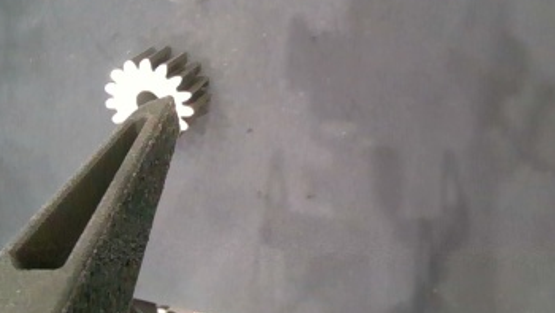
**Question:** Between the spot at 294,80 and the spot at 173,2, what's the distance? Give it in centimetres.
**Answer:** approximately 8.1cm

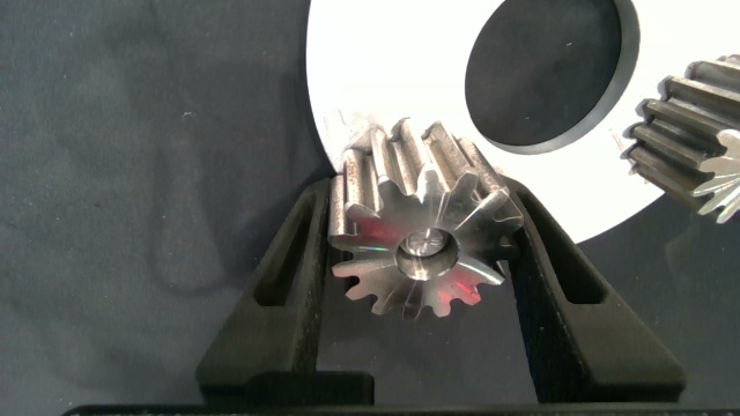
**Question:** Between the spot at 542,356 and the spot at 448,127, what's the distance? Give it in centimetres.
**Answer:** approximately 6.4cm

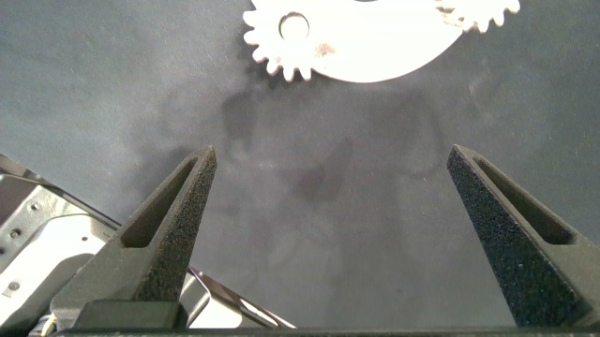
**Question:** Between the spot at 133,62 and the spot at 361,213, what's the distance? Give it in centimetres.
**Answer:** approximately 20.2cm

